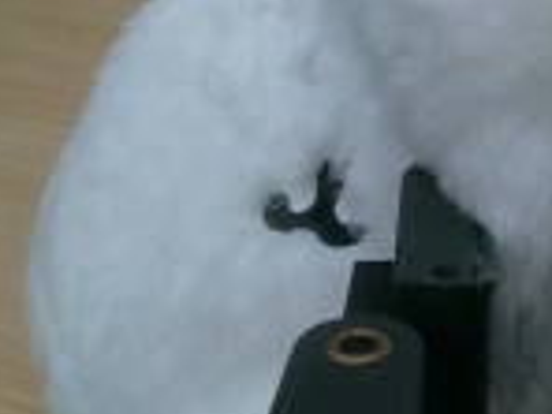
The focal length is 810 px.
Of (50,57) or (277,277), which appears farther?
(50,57)

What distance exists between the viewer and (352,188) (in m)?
0.115

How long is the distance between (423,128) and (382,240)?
2.1cm

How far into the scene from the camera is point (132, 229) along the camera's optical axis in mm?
126

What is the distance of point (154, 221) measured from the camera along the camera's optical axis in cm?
12.6

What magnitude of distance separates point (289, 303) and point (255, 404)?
0.045 feet

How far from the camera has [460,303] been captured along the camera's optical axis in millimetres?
75

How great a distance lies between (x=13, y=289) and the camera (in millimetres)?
284

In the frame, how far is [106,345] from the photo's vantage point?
0.391 ft

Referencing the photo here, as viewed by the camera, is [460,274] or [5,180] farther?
[5,180]

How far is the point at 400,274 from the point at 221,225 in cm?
4.9

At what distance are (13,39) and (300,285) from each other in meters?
0.332

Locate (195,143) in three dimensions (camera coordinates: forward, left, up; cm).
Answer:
(13.2, 1.2, 1.0)

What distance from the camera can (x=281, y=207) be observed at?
0.121m

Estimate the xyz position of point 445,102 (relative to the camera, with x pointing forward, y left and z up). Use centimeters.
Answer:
(9.0, -1.9, 1.2)

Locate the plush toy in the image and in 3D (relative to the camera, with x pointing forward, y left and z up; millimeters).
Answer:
(475, 9), at (87, -22, 22)

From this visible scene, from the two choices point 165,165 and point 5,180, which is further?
point 5,180

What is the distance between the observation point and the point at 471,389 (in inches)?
3.03
